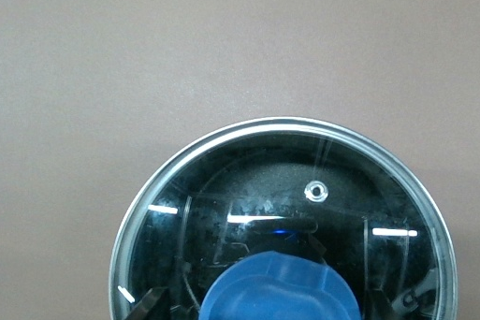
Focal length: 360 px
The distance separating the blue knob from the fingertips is 1.1 in.
